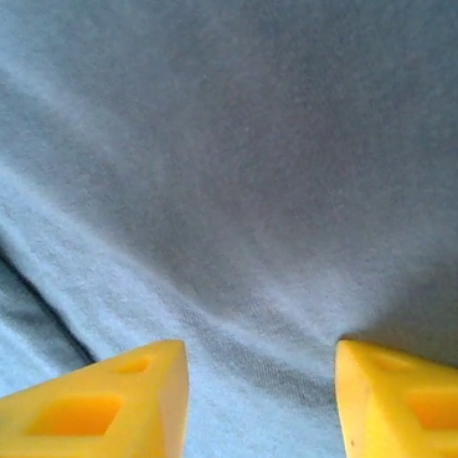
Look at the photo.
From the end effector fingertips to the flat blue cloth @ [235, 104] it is 5 centimetres.
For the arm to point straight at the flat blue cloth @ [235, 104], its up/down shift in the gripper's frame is 5 centimetres up.
